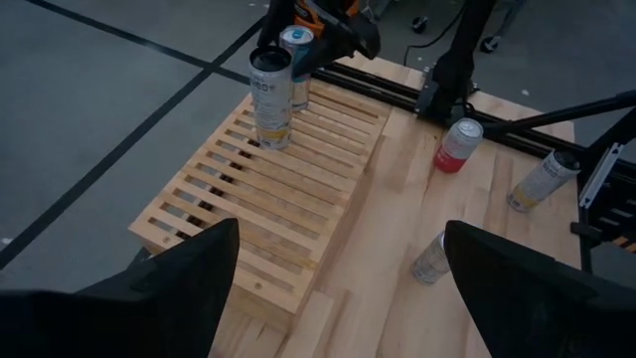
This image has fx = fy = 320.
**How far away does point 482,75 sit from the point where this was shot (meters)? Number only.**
2.356

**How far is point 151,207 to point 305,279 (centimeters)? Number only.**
23.9

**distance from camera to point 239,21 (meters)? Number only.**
2.502

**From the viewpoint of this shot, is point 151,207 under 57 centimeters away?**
yes

